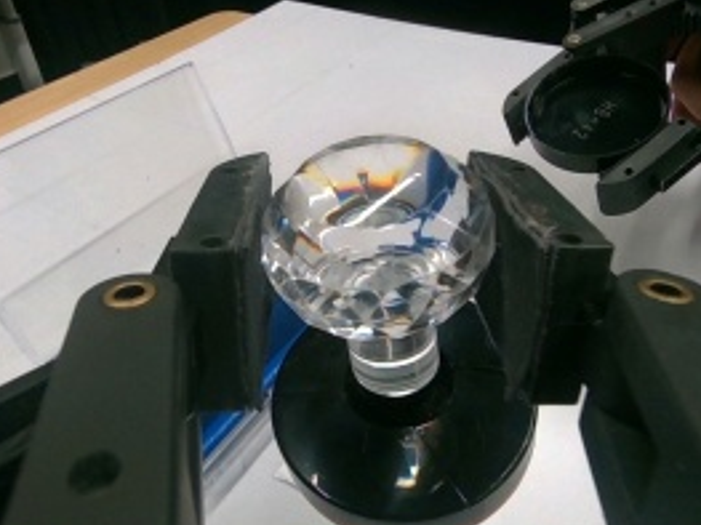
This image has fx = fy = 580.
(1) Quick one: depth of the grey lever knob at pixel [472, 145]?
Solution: grey lever knob not found
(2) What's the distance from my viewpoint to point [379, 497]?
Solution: 10.2 cm
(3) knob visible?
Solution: yes
